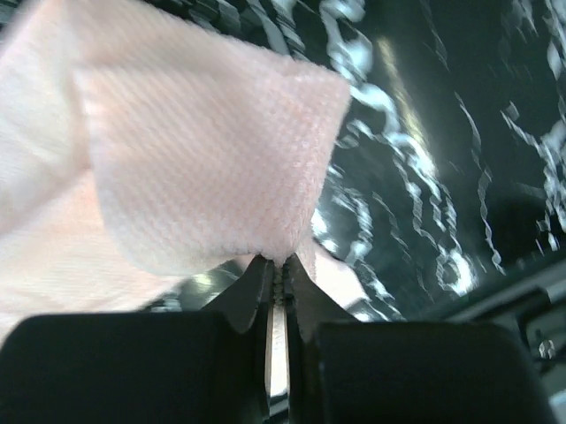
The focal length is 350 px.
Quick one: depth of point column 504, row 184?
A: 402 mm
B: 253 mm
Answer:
B
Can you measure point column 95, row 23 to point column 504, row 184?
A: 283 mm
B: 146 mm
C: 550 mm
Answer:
A
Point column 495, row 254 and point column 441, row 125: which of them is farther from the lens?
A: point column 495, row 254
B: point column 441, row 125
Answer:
A
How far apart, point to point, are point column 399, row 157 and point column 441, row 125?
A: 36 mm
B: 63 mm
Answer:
A
